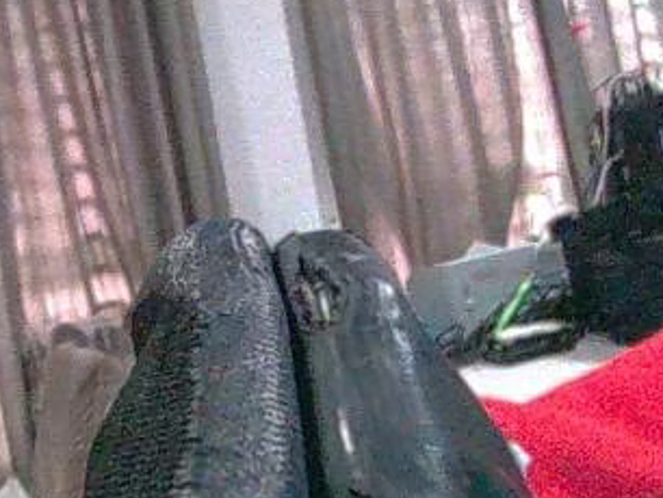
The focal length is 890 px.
Question: Please determine how far apart the surface at (126, 397) and the surface at (317, 325) are. [metres]
Answer: It comes to 0.017 m.

Question: Give the depth of the surface at (317, 325) relative to the camera. [metres]
Answer: It's roughly 0.077 m from the lens.

Question: How far away from the viewer does the surface at (278, 364) sit? [metres]
Answer: Approximately 0.071 m.

Question: What's the straight distance from the surface at (92, 483) over to the surface at (215, 295)? [metres]
Answer: 0.018 m

Question: What's the 3D distance the surface at (185, 470) to the surface at (278, 364)? [metres]
Answer: Just about 0.014 m.

Question: What is the depth value of the surface at (126, 397)? [metres]
Answer: 0.070 m.

